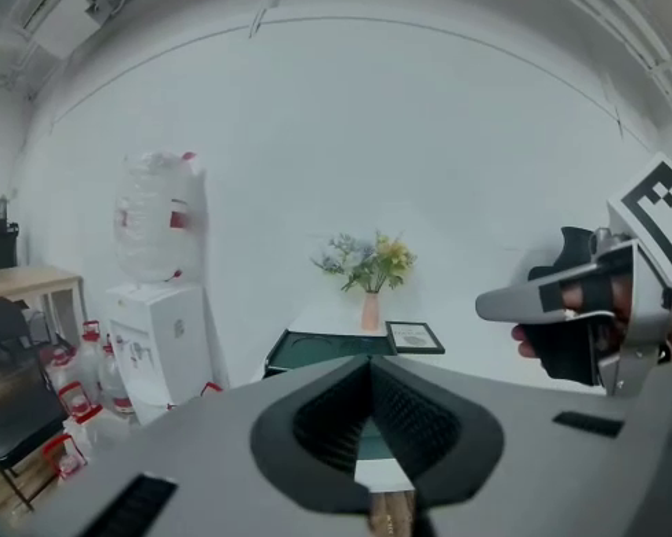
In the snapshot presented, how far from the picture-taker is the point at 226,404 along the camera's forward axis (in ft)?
0.211

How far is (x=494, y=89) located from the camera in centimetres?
58.4

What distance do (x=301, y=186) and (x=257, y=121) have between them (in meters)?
0.350

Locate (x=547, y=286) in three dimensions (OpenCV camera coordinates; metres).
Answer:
(0.134, 0.014, 0.094)

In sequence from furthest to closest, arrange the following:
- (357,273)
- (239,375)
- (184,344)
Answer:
(239,375), (184,344), (357,273)

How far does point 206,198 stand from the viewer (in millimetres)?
776

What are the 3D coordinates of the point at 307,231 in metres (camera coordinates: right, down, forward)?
(-0.107, -0.136, 0.755)

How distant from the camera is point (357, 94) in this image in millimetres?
660

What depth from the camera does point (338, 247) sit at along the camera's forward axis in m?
0.661

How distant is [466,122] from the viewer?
631mm

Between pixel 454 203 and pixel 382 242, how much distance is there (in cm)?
32.6

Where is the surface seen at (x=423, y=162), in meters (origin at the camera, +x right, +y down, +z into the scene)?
(0.325, -0.400, 0.677)

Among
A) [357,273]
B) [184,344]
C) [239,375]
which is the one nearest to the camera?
[357,273]

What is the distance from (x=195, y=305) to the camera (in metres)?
0.777

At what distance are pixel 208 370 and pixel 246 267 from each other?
1.717ft

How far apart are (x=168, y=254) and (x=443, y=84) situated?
4.232ft

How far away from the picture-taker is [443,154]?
66.4cm

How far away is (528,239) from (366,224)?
2.371 ft

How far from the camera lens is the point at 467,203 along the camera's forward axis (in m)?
0.681

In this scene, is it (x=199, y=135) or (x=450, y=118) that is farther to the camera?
(x=199, y=135)

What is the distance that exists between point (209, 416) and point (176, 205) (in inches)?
33.40

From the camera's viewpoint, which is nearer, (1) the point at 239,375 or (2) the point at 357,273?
(2) the point at 357,273
